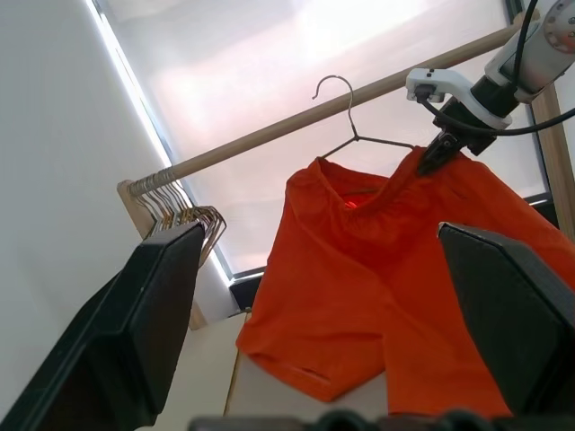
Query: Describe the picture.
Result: A robot arm on the right holds an orange-red garment beside a hanger on a rail, with more hangers bunched at the left and two dark gripper fingers in the foreground.
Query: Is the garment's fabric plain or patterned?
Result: The fabric looks plain, with some folds and creases.
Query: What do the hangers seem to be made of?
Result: They seem to be made of metal wire.
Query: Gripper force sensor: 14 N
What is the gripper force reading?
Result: 14 N
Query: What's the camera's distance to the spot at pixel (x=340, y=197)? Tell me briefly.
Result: Looking through the camera, the spot at pixel (x=340, y=197) is about 479 mm away.
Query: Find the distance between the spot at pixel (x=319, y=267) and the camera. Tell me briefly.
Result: The range from the camera to the spot at pixel (x=319, y=267) is 483 mm.
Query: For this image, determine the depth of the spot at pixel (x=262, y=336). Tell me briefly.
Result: From the lens, the spot at pixel (x=262, y=336) is about 504 mm away.
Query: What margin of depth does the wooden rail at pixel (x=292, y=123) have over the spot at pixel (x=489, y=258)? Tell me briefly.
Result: Depth-wise, the wooden rail at pixel (x=292, y=123) exceeds the spot at pixel (x=489, y=258) by 585 mm.
